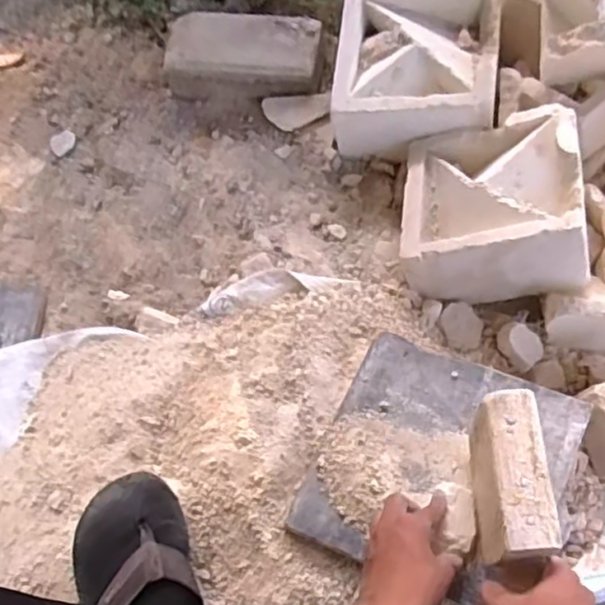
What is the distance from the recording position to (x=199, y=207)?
0.934 m

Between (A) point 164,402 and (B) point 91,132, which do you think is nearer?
(A) point 164,402

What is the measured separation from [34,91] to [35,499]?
66.3 cm

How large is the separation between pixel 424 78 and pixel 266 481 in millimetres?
547

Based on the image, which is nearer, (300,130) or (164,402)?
(164,402)

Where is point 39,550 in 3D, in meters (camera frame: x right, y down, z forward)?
(-0.278, 0.266, 0.666)

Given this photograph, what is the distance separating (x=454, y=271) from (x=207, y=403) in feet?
1.044

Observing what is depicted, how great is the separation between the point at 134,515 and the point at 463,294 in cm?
45.4

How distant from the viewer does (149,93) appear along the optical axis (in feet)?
3.455

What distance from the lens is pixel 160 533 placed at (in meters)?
0.612

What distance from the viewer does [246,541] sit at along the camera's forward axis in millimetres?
629

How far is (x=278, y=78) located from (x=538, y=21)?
0.351 m

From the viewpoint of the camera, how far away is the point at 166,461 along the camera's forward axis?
27.51 inches

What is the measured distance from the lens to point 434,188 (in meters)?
0.843

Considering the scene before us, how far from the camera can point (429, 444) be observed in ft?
2.157

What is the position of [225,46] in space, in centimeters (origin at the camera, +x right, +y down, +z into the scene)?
(-10.1, -33.1, 99.3)

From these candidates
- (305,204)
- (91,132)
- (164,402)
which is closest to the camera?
(164,402)

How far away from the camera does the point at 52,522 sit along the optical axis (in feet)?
2.231

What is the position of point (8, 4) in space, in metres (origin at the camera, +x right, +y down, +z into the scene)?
(-0.471, -0.458, 1.216)

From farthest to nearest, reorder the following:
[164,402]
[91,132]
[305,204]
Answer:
[91,132], [305,204], [164,402]

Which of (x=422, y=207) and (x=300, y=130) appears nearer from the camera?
(x=422, y=207)

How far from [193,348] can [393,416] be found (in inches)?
10.15

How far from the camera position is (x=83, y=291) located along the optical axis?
886mm
